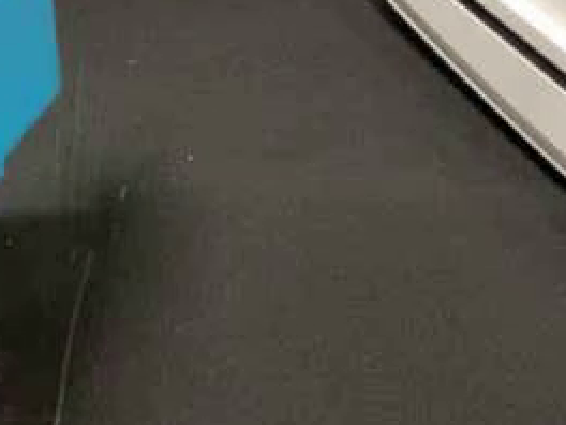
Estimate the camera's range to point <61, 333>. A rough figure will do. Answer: 20 centimetres.
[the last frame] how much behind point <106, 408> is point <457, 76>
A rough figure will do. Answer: 10 centimetres.
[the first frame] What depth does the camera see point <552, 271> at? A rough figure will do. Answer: 25 centimetres.
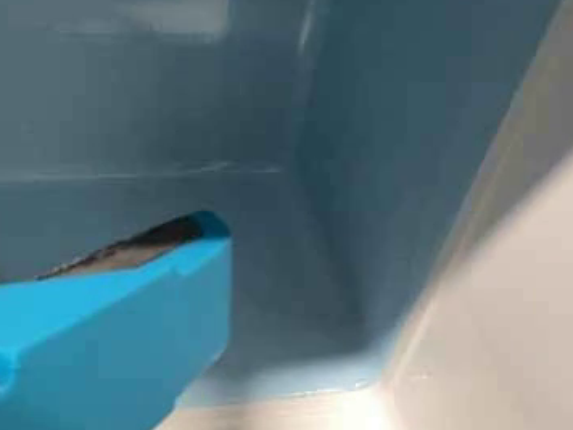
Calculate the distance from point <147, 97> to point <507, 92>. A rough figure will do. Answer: 16 centimetres.
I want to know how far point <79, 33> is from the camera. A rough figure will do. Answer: 26 centimetres.
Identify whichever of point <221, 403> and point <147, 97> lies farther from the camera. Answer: Point <147, 97>.
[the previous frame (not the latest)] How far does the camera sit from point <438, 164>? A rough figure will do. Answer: 27 centimetres.
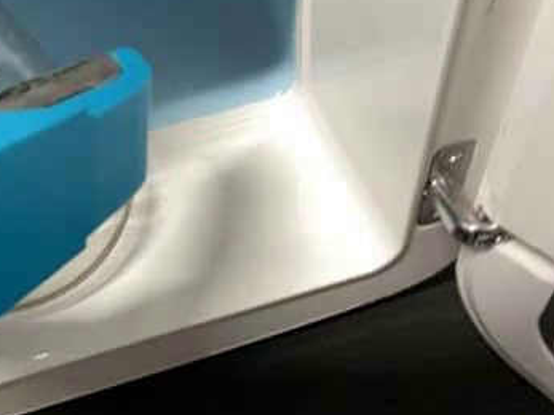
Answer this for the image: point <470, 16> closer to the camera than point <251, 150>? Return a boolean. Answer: True
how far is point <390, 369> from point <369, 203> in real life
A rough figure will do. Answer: 5 centimetres.
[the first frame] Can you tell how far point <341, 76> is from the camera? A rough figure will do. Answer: 28 centimetres.
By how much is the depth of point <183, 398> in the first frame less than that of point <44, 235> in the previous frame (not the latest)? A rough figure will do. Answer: 7 centimetres.
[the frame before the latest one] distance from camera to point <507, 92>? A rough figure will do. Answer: 18 centimetres.
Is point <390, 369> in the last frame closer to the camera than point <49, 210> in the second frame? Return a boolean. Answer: True
